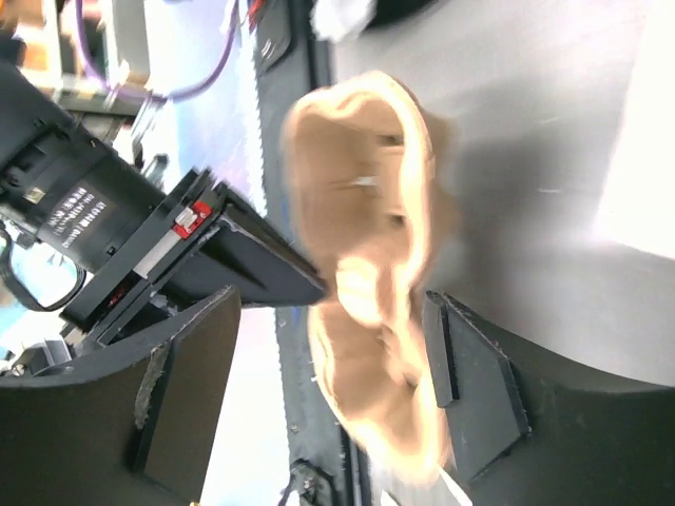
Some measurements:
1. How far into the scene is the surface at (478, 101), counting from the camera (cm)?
about 23.6 cm
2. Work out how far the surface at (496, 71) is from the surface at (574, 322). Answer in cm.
about 13.9 cm
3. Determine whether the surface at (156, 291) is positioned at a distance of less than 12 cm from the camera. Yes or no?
no
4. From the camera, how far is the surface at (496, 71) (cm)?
about 22.6 cm
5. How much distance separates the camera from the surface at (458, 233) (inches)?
about 10.1 in
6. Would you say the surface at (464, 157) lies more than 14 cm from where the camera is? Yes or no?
yes
